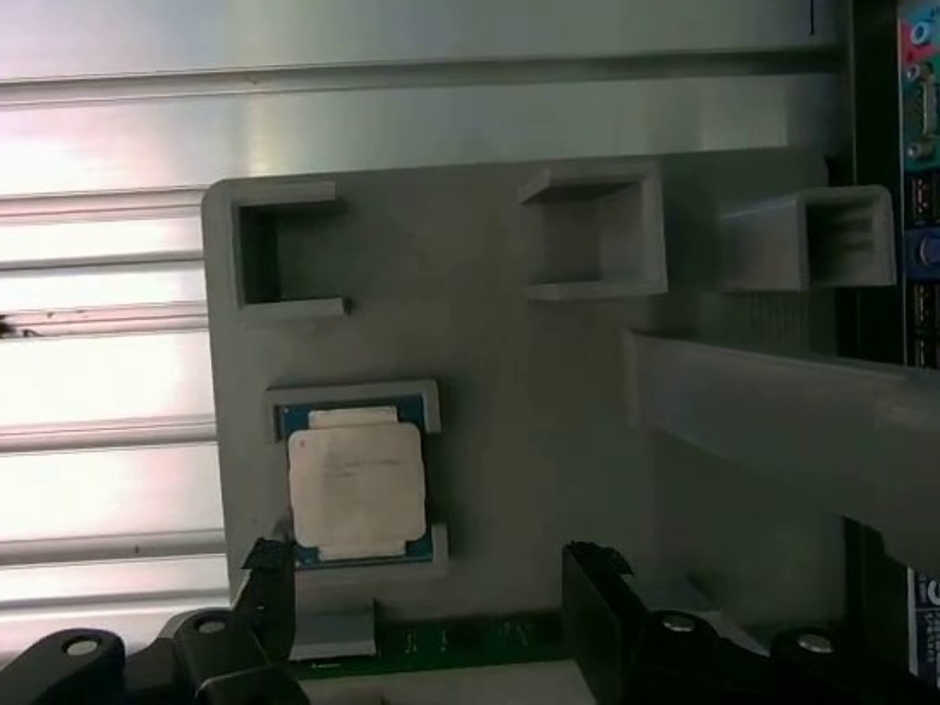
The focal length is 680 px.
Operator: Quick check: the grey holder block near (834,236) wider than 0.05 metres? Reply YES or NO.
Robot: NO
